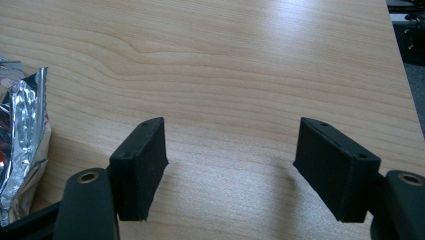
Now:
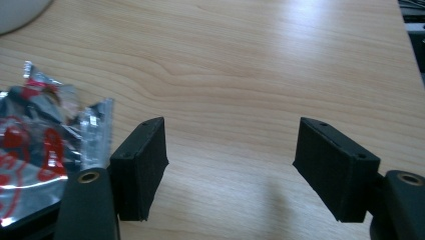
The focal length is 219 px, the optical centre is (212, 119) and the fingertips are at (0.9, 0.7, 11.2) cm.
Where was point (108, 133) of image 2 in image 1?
[43, 109]
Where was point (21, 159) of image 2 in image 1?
out of view
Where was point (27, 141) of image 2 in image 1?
out of view
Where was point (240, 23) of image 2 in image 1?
out of view
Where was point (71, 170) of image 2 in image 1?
[9, 156]
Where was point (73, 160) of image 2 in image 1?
[10, 144]
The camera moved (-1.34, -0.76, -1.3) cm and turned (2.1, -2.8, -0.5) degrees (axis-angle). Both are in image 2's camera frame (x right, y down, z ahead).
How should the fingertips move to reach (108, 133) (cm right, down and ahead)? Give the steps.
Match in image 1: (43, 109)
Lens distortion: small
With the camera's turn undone = (43, 109) rotated by (-2.1, 2.8, 0.5) degrees = (60, 116)
Shift in x = 60 - 108 = -48 px
Pixels from centre = 60 - 212 = -152 px
Depth = (focal length * move right - pixels from centre * move ahead) / shift = (219 * (-1.34) - (-152) * (-1.3)) / (-48) = (-293.46 - 197.6) / (-48) = -491.06 / (-48) = 10.2 cm
Right of the camera = (x - centre x) * depth / focal length = (108 - 212) * 10.2 / 219 = -4.8 cm
Down from the camera = (y - centre y) * depth / focal length = (133 - 119) * 10.2 / 219 = 0.7 cm
From the fingertips = (right, down, depth) - fingertips = (-4.8, 0.7, 10.2) - (0.9, 0.7, 11.2) = (-5.7, 0.0, -1.0) cm
If I closed now, would that point be between the fingertips? no
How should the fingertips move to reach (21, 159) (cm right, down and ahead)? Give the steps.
Match in image 1: out of view, so can't triangulate
Estimated depth: about 12.3 cm
Right of the camera = (x - centre x) * depth / focal length = (21 - 212) * 12.3 / 219 = -10.7 cm
Down from the camera = (y - centre y) * depth / focal length = (159 - 119) * 12.3 / 219 = 2.2 cm
From the fingertips = (right, down, depth) - fingertips = (-10.7, 2.2, 12.3) - (0.9, 0.7, 11.2) = (-11.6, 1.5, 1.1) cm
If I closed now, would that point be between the fingertips? no
